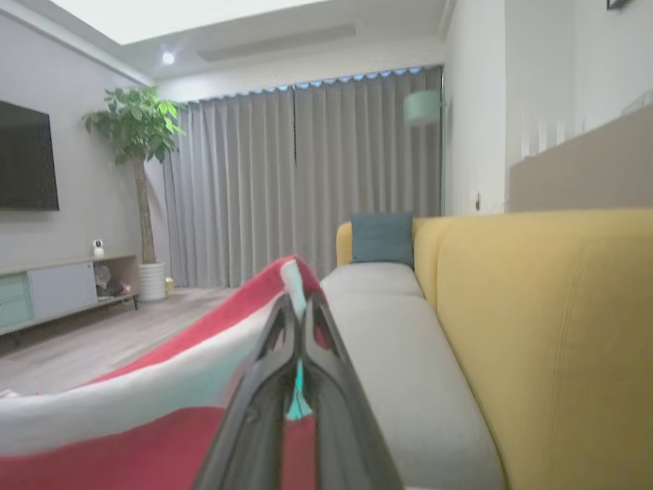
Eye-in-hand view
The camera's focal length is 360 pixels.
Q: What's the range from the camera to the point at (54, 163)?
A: 268.4 centimeters
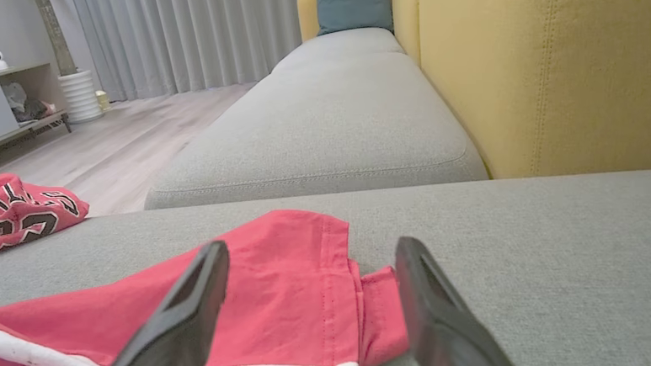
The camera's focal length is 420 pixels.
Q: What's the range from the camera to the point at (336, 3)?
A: 262.5 centimeters
